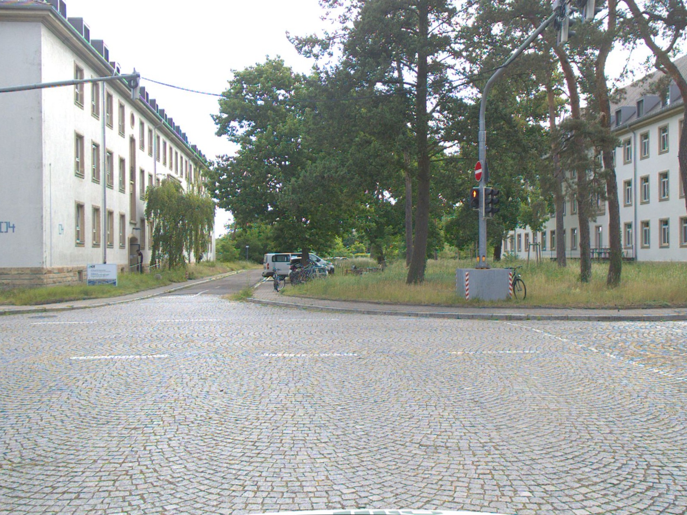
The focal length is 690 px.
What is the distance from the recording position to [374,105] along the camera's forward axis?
2664 cm

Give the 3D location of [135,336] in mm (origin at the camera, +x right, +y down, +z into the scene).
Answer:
(-4080, 1482, 13677)

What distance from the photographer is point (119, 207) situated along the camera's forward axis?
4436 cm

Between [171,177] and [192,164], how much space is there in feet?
46.7

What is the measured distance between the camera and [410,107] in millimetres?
26611

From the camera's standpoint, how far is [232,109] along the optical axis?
39.7m

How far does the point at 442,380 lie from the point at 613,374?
2298mm

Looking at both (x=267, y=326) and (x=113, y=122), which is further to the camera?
(x=113, y=122)

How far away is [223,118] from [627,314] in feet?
94.2

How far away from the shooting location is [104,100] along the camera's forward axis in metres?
41.0

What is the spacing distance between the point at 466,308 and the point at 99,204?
2679cm

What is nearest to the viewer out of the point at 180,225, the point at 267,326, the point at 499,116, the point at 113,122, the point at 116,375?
the point at 116,375

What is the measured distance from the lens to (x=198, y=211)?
165 ft

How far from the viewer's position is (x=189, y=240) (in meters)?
50.3

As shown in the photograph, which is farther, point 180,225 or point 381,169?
point 180,225

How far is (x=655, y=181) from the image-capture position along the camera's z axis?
5522 centimetres

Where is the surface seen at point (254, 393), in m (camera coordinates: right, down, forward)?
(-1.02, 1.48, 7.96)

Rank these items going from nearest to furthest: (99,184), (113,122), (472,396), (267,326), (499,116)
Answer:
(472,396) → (267,326) → (499,116) → (99,184) → (113,122)

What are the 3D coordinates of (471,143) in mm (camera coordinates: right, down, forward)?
(4808, -4088, 26003)

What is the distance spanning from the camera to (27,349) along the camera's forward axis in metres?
12.2

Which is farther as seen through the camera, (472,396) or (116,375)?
(116,375)

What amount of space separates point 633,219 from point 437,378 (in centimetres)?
5536

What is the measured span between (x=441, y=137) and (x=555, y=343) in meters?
16.3
